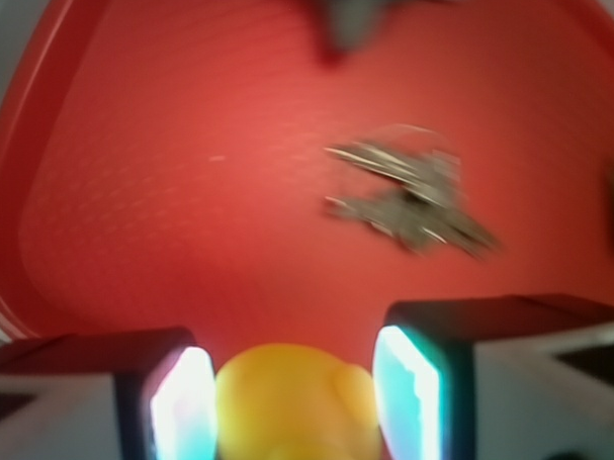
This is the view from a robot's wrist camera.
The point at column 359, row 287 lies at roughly 16.7 cm from the camera.
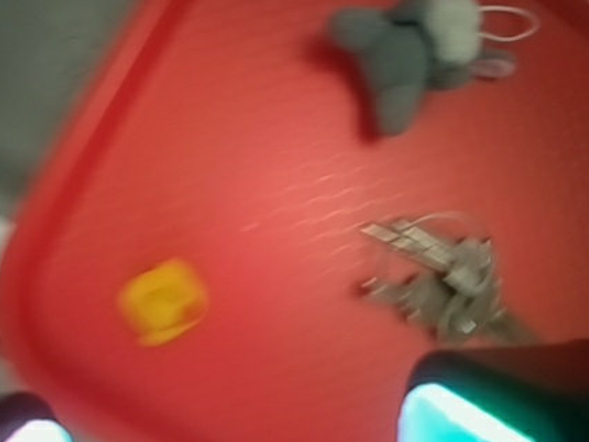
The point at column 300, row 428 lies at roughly 21.1 cm from the camera.
